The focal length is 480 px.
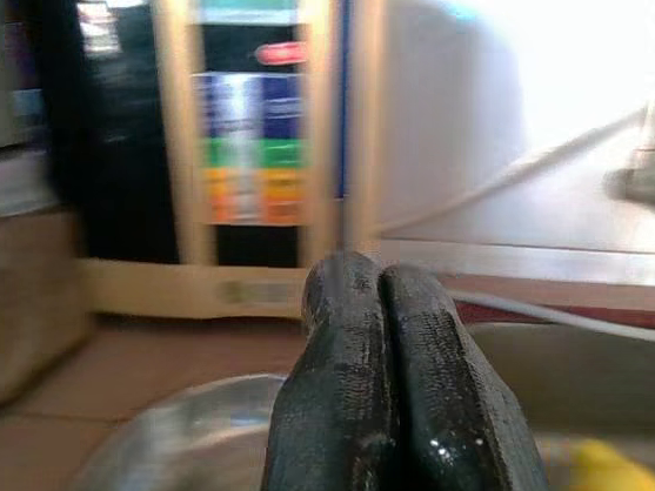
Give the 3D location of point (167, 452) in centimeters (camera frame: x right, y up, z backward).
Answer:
(-8.1, -10.5, -23.7)

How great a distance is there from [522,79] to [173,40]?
32.4cm

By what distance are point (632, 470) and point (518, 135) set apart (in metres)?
0.309

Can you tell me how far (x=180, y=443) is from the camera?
9.55 inches

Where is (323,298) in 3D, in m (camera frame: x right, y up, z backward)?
(-0.001, -0.009, -0.079)

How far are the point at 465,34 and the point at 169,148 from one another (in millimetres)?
300

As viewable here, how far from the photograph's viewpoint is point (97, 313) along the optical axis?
379 mm

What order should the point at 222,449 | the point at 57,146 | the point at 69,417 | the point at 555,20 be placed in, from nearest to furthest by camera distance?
the point at 222,449
the point at 69,417
the point at 57,146
the point at 555,20

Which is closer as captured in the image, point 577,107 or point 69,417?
point 69,417

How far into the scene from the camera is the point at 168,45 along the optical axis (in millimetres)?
305

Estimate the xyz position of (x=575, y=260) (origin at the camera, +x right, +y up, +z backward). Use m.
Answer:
(0.270, -0.016, -0.499)

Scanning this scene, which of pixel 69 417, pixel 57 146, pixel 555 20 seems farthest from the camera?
pixel 555 20

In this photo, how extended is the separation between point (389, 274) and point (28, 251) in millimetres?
282

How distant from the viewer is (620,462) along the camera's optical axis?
34.0 cm

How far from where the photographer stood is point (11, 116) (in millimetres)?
318

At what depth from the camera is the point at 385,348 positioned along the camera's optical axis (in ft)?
0.220

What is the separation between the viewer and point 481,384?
2.39 inches

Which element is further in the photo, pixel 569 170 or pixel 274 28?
pixel 569 170

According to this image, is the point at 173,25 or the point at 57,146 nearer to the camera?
the point at 173,25

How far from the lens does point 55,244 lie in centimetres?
31.8

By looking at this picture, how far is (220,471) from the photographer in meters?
0.245

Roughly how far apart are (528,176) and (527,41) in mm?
129

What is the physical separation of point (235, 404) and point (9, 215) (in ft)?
0.567
